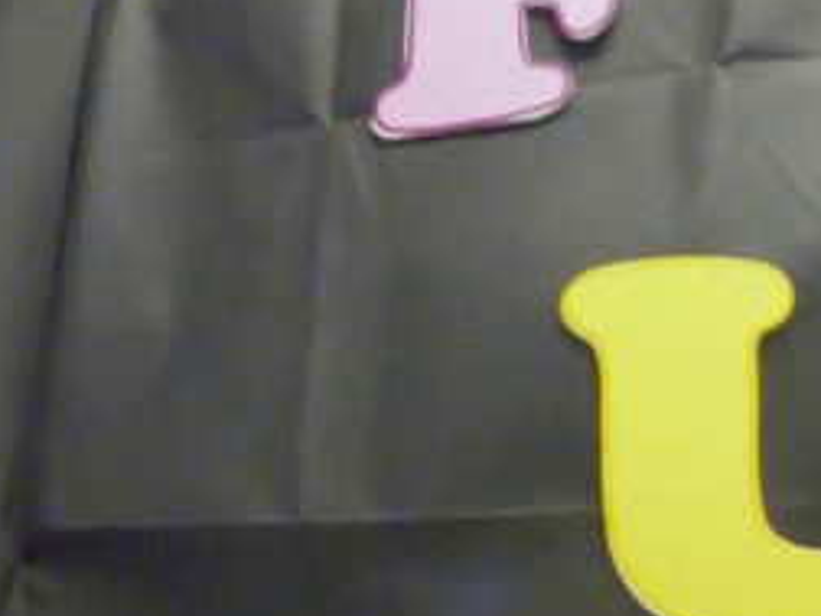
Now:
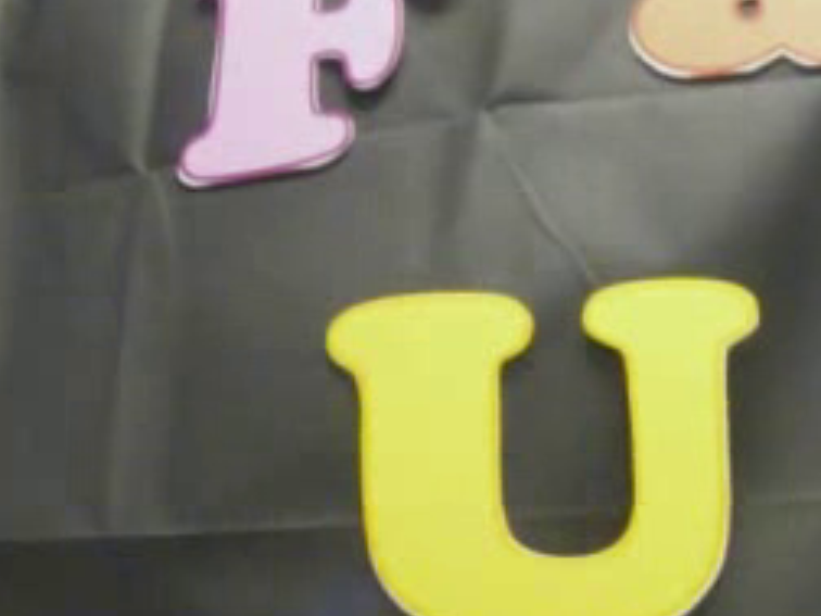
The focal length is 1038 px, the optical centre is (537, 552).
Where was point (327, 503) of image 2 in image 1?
[551, 488]
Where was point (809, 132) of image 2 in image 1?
out of view
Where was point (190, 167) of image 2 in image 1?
[386, 119]
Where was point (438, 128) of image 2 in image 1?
[668, 83]
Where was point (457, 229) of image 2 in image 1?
[701, 191]
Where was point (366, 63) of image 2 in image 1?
[581, 13]
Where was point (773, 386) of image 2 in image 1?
out of view
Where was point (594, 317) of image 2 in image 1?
out of view
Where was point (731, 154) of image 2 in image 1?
out of view
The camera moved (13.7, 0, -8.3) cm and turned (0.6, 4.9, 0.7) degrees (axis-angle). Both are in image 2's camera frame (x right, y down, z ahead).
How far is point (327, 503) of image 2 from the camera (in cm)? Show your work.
Same point in image 1: (551, 488)
Lens distortion: too large to triangulate
Depth by eye ≈ 93.3 cm
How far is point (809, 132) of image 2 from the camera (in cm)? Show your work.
Same point in image 1: out of view, so can't triangulate
Depth by eye ≈ 86.2 cm
